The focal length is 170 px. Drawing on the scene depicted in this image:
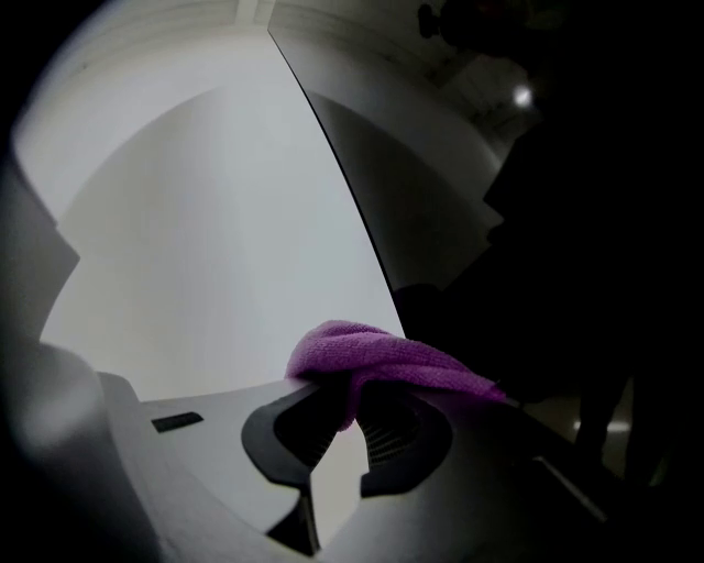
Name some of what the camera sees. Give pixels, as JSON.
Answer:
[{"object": "cloth", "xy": [385, 360]}]

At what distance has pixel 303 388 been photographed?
0.071 m

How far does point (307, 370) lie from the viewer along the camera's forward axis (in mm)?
92
